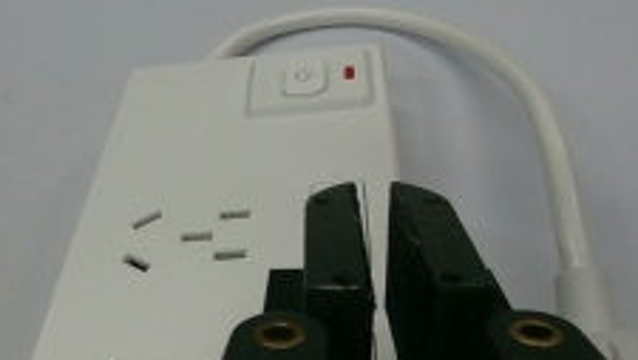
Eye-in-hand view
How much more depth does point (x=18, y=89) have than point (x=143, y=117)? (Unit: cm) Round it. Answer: 6 centimetres
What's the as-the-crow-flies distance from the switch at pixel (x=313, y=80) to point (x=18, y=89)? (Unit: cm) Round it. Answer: 14 centimetres
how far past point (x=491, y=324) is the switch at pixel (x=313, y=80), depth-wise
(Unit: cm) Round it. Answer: 11 centimetres
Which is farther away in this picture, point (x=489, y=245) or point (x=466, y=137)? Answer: point (x=466, y=137)
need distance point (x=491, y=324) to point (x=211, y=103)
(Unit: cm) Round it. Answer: 13 centimetres
